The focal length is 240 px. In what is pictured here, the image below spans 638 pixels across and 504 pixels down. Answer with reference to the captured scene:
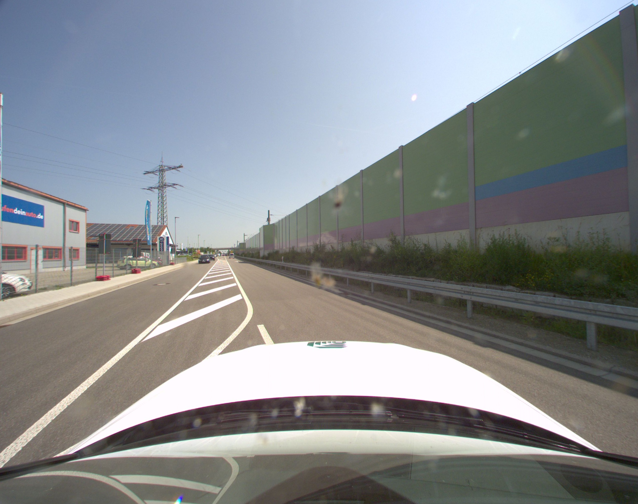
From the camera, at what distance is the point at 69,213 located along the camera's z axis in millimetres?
26609

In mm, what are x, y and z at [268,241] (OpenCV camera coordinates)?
(-10055, -1668, 43769)

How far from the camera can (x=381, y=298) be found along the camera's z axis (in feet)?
26.1

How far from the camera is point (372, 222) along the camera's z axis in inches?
577

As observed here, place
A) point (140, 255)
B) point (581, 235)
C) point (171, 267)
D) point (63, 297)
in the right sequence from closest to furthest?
point (581, 235) → point (63, 297) → point (140, 255) → point (171, 267)

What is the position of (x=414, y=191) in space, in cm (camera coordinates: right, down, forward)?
(437, -280, 1150)

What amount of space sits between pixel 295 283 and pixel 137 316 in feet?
23.6

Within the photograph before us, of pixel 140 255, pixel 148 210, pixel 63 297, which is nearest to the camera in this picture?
pixel 63 297

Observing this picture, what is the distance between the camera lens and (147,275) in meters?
18.9

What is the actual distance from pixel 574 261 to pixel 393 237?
248 inches

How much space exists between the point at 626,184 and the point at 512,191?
2363 millimetres

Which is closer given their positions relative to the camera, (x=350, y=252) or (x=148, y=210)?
(x=350, y=252)

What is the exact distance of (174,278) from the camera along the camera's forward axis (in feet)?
55.0

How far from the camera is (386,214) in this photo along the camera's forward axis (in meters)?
13.4

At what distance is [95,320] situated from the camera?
6066 mm

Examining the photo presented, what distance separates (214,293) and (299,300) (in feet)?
12.4

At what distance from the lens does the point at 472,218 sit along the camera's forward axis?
8.78m

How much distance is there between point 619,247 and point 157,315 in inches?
451

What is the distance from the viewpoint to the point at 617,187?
220 inches

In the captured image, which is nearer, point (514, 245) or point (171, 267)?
point (514, 245)

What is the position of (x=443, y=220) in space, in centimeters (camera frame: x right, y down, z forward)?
(502, -126, 1000)

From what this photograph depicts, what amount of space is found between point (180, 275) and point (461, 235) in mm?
20373

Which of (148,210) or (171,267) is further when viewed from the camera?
(171,267)
